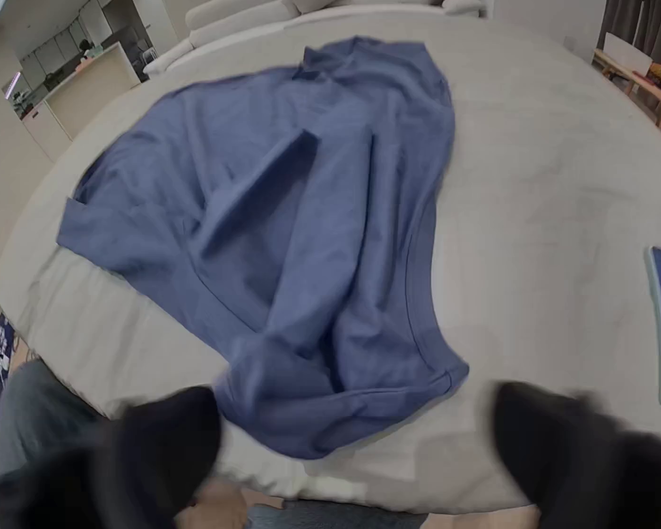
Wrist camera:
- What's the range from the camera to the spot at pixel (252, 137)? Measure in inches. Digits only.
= 11.7
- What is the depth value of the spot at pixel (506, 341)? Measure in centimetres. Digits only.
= 14.2
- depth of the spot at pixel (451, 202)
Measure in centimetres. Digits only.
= 19.5
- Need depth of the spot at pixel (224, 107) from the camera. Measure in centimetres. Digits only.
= 35.1
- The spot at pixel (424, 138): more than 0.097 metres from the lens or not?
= yes
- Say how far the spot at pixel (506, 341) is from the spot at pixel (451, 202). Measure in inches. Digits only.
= 4.5
